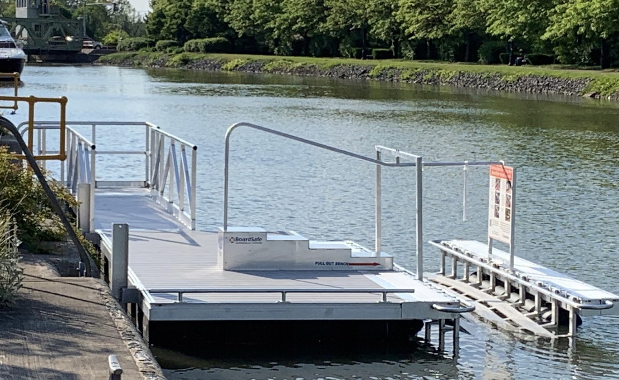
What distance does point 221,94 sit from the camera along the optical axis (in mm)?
67365

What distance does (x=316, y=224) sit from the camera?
20.4m

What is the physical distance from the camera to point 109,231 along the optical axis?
14554 millimetres

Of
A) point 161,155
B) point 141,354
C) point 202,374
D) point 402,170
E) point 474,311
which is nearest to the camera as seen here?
point 141,354

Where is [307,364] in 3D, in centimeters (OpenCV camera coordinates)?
(-2, 166, 1164)

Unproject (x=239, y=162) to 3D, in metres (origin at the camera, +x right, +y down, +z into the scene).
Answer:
(-1.79, -0.69, 31.05)

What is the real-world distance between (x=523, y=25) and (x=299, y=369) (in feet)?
231

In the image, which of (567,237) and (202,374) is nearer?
(202,374)

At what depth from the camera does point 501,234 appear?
1381 cm

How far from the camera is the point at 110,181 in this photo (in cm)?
1918

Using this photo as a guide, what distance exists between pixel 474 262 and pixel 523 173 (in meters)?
15.0

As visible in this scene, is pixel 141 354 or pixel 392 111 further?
pixel 392 111

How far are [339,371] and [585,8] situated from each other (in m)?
62.5

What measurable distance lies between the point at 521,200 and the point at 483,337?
38.7 feet

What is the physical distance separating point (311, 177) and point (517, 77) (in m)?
48.7

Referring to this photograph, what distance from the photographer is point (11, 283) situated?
8641 millimetres

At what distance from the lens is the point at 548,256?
1802 cm

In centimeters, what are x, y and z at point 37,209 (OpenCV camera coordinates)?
(-278, 20, 1242)

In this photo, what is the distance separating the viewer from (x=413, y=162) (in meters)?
13.4

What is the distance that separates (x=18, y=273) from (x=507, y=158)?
26003 millimetres

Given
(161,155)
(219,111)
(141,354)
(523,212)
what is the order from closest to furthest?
(141,354) → (161,155) → (523,212) → (219,111)

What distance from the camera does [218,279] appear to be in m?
12.3

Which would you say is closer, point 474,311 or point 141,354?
point 141,354
